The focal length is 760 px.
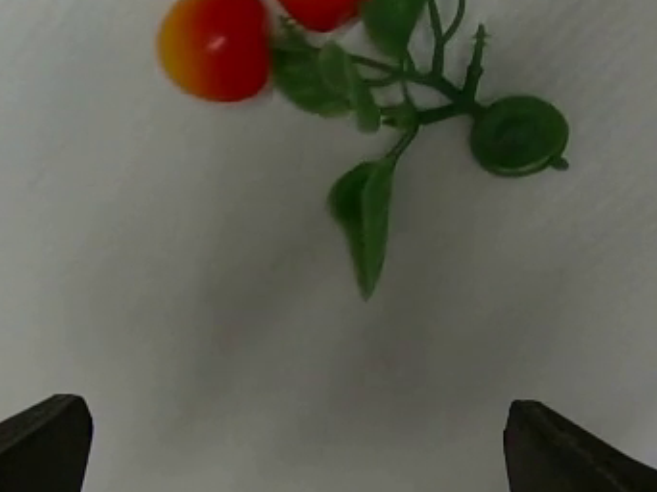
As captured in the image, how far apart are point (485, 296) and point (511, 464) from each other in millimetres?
70

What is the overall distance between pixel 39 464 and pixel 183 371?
9.1cm

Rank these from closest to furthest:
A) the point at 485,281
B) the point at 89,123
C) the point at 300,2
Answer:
the point at 300,2
the point at 89,123
the point at 485,281

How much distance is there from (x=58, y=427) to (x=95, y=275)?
0.074 m

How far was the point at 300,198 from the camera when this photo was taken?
193 mm

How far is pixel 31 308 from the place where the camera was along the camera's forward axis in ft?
0.665

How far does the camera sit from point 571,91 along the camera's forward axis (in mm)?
185

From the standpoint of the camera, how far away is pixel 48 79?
17.9 cm

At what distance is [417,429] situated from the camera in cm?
22.4

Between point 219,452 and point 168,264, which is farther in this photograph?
point 219,452

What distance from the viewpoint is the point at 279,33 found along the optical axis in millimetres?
175

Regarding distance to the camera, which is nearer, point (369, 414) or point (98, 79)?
point (98, 79)

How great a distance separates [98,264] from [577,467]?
137 millimetres

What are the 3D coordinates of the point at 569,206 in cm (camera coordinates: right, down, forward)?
(6.2, -1.0, 19.6)

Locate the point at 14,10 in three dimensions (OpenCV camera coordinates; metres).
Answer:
(-0.070, -0.052, 0.173)

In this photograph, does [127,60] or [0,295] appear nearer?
[127,60]

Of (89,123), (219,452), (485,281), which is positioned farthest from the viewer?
(219,452)

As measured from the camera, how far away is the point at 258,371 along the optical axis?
8.43 inches

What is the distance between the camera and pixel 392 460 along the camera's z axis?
0.229 meters

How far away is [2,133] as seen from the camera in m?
0.183

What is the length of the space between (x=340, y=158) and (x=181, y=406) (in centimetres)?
8.7

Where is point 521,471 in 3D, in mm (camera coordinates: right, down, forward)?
(35, 41, 134)
